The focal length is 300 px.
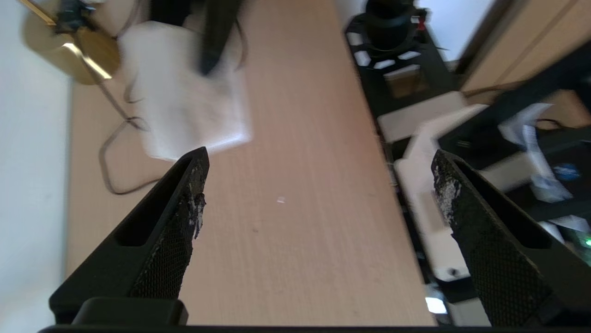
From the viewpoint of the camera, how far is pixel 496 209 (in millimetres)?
93

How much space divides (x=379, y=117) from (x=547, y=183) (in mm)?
330

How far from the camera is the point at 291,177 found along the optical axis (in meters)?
0.502

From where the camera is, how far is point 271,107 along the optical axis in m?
0.547

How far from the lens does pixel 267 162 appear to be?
0.515 meters

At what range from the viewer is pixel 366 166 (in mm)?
497

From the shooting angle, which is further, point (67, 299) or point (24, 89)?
point (24, 89)

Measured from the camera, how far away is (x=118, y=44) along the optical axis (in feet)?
2.042

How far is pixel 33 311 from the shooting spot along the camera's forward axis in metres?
0.445

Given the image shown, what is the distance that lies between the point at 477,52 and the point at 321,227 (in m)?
1.098

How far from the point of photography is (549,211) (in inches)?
8.86

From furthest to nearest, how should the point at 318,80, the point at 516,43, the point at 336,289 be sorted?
1. the point at 516,43
2. the point at 318,80
3. the point at 336,289

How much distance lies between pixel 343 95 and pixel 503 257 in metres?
0.488

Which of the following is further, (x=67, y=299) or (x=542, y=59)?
(x=542, y=59)

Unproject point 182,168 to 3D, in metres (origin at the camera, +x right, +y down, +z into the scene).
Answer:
(-0.038, -0.001, 0.104)

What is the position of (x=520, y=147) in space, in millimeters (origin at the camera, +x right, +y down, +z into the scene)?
(186, -19, 244)

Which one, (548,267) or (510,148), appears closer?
(548,267)

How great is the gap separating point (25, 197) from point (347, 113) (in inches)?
21.07

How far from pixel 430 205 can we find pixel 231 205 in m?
0.312

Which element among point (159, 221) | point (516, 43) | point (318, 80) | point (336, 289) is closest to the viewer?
point (159, 221)

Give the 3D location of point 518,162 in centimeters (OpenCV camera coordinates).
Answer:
(18.2, -0.6, 24.2)

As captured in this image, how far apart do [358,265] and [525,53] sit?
3.859 ft

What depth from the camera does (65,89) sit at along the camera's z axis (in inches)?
23.78
